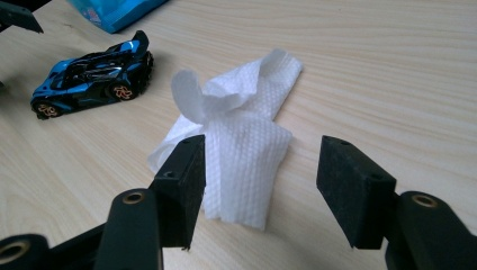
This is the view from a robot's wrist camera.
Q: I need the length of the car.
1) 22.2 centimeters
2) 7.7 centimeters
3) 13.1 centimeters
4) 4.6 centimeters
A: 3
Q: I need to know which is nearer the camera, the wipe or the car.
1) the wipe
2) the car
A: 1
